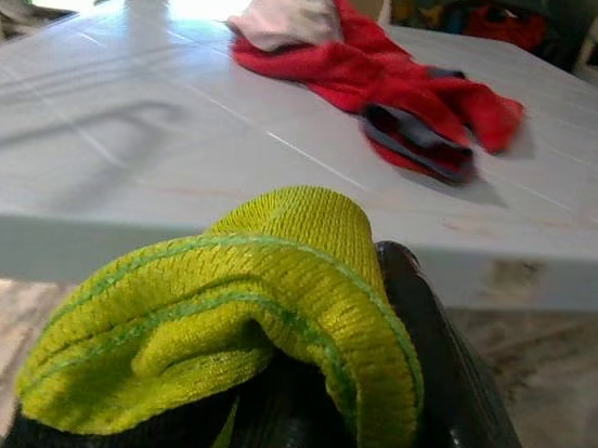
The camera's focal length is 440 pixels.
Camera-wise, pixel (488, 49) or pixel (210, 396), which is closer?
Looking at pixel (488, 49) and pixel (210, 396), the camera sits closer to pixel (210, 396).
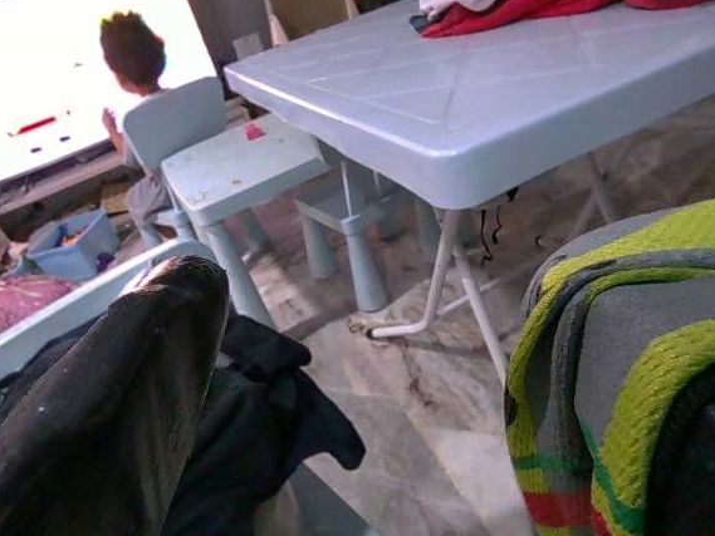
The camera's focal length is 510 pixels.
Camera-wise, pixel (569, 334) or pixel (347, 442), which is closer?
Looking at pixel (569, 334) and pixel (347, 442), the camera sits closer to pixel (569, 334).
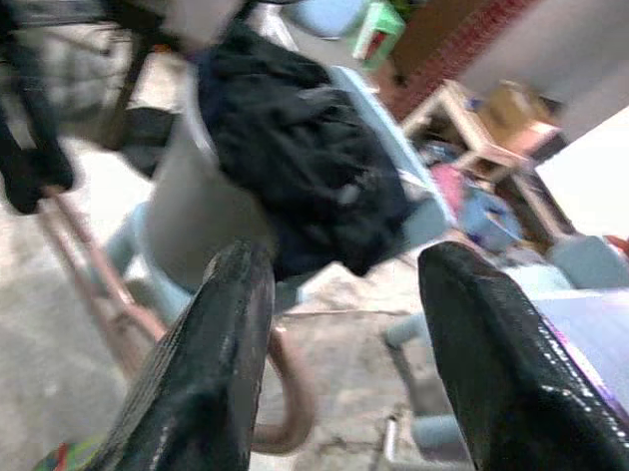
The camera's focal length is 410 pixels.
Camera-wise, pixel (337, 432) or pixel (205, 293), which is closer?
Looking at pixel (337, 432) and pixel (205, 293), the camera sits closer to pixel (205, 293).
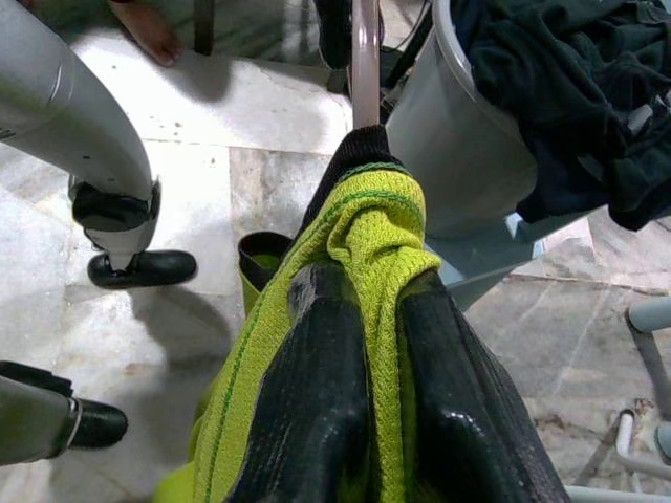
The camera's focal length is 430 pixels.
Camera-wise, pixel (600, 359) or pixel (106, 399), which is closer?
Looking at pixel (600, 359) and pixel (106, 399), the camera sits closer to pixel (106, 399).
